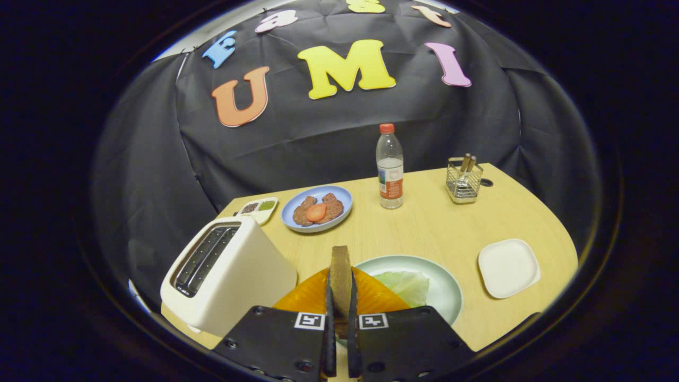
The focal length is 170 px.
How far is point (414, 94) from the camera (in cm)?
55.0
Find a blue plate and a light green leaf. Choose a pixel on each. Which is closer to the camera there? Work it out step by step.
Blue plate: at (342, 196), depth ~ 51.7 cm
Light green leaf: at (405, 286), depth ~ 21.7 cm
Comparison: 21.7 < 51.7
Closer to the camera: light green leaf
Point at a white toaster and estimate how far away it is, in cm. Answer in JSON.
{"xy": [228, 275], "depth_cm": 12.5}
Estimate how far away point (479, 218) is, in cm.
32.2
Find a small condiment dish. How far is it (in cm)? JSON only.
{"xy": [258, 208], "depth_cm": 54.4}
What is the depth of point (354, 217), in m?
0.442
